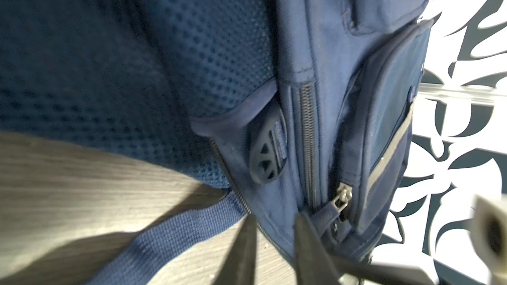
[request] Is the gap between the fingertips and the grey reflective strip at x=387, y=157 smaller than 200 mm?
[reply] yes
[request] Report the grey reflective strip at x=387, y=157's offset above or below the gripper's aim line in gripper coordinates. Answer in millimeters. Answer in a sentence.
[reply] In gripper coordinates, the vertical correction needed to align with the grey reflective strip at x=387, y=157 is 29 mm down.
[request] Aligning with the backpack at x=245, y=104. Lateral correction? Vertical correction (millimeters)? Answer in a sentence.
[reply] Adjust 9 mm to the left and 58 mm up.
